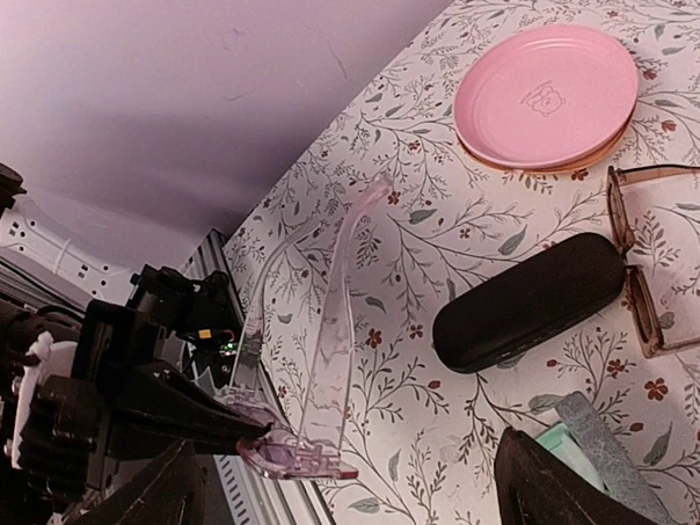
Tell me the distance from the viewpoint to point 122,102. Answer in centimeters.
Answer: 50.8 centimeters from the camera.
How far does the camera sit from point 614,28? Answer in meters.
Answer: I'd estimate 0.339 meters.
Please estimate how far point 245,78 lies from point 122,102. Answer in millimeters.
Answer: It's about 202 millimeters.
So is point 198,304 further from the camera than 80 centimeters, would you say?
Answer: No
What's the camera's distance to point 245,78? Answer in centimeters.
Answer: About 57.7 centimeters.
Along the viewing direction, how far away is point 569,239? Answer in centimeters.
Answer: I'd estimate 26.9 centimeters.
